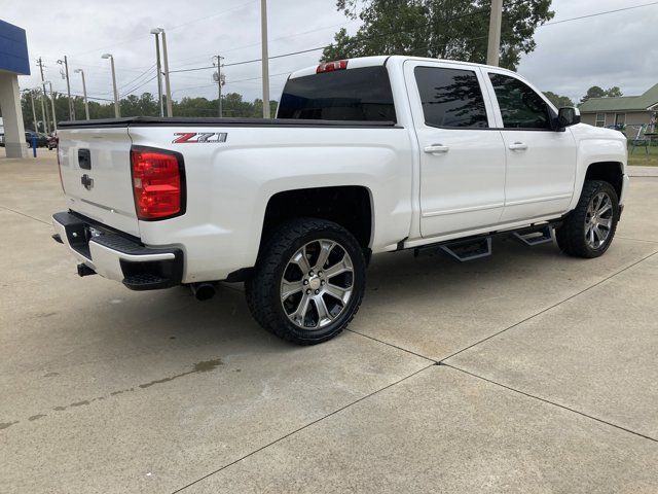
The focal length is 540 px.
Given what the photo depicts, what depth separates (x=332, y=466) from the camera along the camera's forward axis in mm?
2475

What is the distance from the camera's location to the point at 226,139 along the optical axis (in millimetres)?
3143

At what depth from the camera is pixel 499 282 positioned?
5348 millimetres

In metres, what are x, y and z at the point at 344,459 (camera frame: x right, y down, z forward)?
(0.07, 0.99, 2.53)

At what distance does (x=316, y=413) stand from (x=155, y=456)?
33.2 inches

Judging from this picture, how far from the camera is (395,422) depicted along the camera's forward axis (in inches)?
111

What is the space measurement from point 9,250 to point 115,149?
15.3 feet

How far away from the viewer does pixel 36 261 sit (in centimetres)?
634

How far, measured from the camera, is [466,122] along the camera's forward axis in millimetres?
4570

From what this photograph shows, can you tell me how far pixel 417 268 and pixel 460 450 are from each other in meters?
3.48

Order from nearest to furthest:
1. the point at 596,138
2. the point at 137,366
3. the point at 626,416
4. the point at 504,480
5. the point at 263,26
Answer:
1. the point at 504,480
2. the point at 626,416
3. the point at 137,366
4. the point at 596,138
5. the point at 263,26

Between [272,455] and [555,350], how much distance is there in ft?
7.02

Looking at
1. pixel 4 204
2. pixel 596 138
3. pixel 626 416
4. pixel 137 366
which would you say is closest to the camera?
pixel 626 416

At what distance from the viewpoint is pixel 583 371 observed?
3.38 m

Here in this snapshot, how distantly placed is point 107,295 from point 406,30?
91.0ft

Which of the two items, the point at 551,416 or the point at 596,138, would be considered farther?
the point at 596,138

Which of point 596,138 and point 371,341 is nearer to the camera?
point 371,341

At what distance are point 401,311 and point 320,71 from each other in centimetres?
224

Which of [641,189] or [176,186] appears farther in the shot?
[641,189]

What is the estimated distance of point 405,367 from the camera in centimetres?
346

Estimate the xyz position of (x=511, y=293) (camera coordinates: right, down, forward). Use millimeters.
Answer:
(1674, 429, 4977)

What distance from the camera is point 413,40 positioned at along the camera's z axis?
96.9ft

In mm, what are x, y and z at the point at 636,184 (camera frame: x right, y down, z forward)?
(7824, -1580, 13781)
